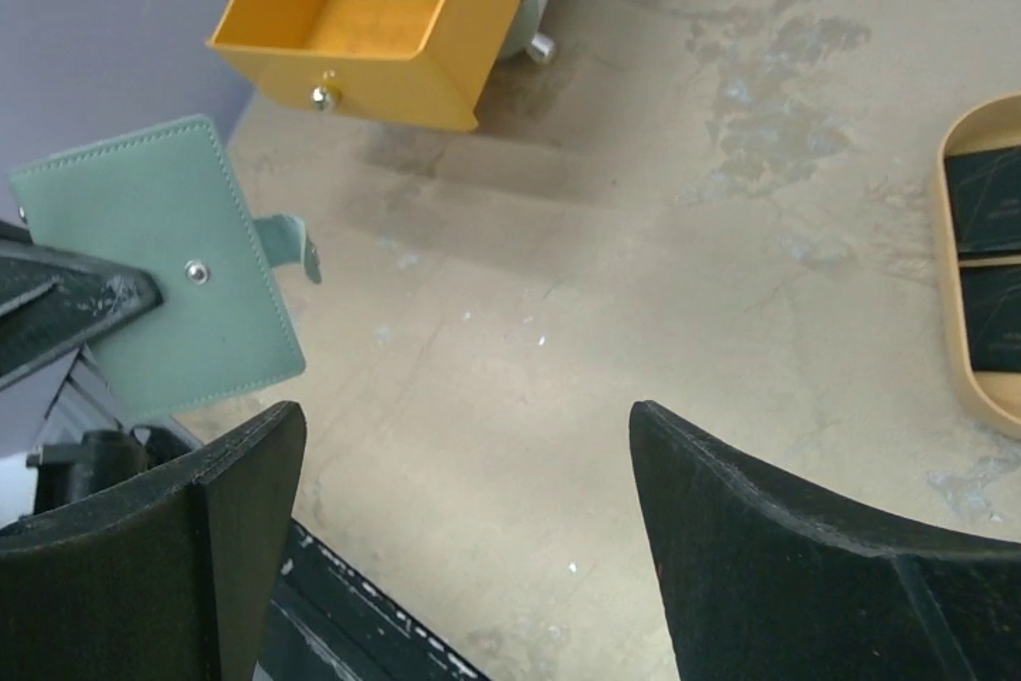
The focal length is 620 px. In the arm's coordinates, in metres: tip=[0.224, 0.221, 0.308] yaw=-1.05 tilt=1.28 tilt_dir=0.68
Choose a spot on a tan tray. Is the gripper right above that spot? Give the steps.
Tan tray: pixel (1014, 400)
Where the gripper would land: (680, 512)
Error right in the image: about 0.182 m
Error up in the image: about 0.050 m
Image right, in the arm's axes = (cos(yaw), sin(yaw)) = (cos(-1.05), sin(-1.05)) = (0.498, -0.867)
Image up, in the arm's axes = (-sin(yaw), cos(yaw)) = (0.867, 0.498)
Move = error right * image right + error up * image up = 0.182 * (0.498, -0.867) + 0.050 * (0.867, 0.498) = (0.134, -0.133) m
New position = tip + move = (0.224, 0.221) + (0.134, -0.133) = (0.358, 0.088) m
Length of the move = sqrt(0.134^2 + (-0.133)^2) = 0.189 m
Lined up (within 0.02 m)? 0.189 >= 0.02, so no
